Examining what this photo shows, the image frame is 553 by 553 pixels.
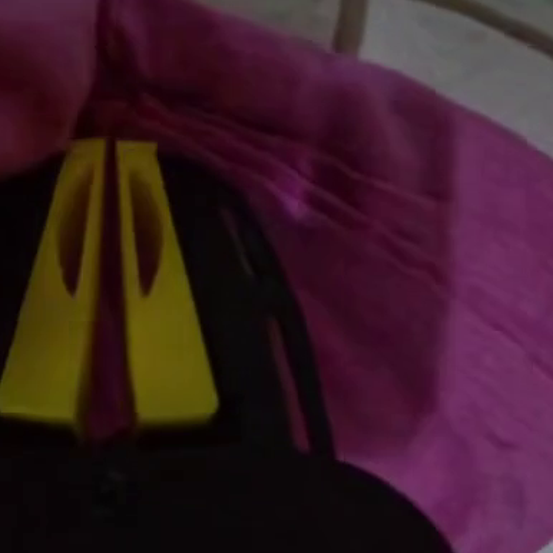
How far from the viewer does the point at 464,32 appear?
20.6cm

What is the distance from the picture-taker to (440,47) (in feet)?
0.677

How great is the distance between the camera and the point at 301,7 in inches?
7.85

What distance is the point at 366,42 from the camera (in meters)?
0.204

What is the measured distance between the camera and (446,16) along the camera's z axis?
0.671ft
